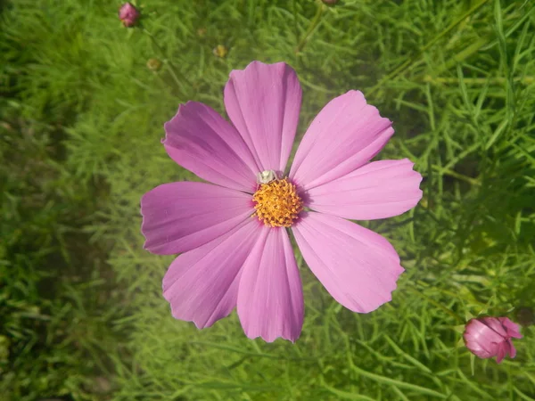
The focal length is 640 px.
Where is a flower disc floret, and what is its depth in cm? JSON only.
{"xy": [277, 203], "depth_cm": 17.8}
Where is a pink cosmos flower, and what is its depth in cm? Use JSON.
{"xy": [275, 206], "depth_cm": 17.9}
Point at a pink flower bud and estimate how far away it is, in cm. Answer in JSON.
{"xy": [491, 337], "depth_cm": 16.3}
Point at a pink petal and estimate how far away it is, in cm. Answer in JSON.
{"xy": [369, 192], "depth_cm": 17.0}
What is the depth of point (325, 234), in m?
0.180
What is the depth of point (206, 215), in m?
0.172
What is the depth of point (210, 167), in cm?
17.1
